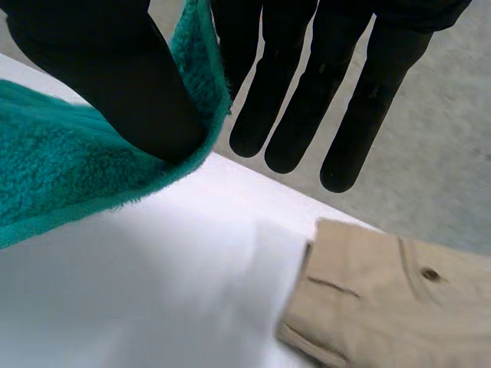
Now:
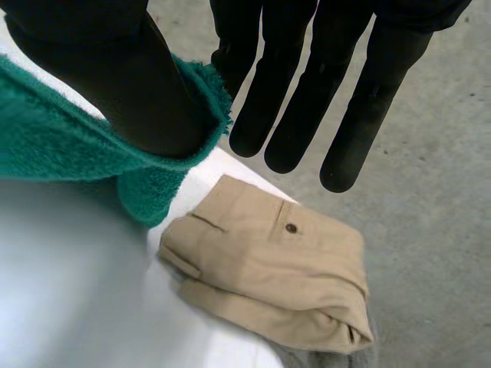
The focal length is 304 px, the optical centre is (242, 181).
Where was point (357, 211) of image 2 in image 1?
[461, 233]
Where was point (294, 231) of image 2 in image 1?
[436, 278]
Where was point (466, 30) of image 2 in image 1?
out of view
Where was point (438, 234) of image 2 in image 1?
out of view
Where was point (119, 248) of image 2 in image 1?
[230, 339]
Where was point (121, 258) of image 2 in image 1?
[237, 355]
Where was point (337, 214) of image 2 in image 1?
[435, 239]
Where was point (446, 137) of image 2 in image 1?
out of view
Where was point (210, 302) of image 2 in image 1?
out of view
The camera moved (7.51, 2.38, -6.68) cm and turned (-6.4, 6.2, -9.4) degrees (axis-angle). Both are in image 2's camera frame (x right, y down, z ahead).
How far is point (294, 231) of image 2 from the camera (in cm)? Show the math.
In image 1: (436, 278)
Lens distortion: small
Without the rotation = (436, 278) rotated by (6.4, -6.2, 9.4) degrees = (374, 262)
Disparity in x = 374 − 294 = 80 px
Pixels from centre = 374 − 242 = 132 px
Depth = (focal length × move right − pixels from centre × move ahead) / disparity = (304 × 7.51 − 132 × (-6.68)) / 80 = (2283.04 − (-881.76)) / 80 = 3164.8 / 80 = 39.6 cm
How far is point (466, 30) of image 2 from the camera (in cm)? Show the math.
In image 1: out of view, so can't triangulate
Depth by eye ≈ 51.1 cm
